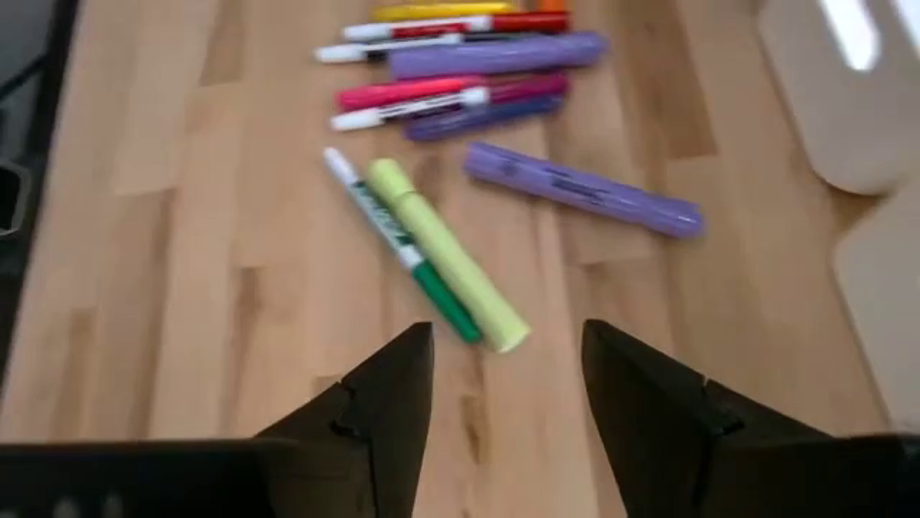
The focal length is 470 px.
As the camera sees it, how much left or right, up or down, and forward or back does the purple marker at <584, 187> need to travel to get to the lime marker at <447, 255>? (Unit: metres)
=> Left: 0.067 m, down: 0.033 m and back: 0.004 m.
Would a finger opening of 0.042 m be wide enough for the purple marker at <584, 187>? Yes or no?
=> Yes.
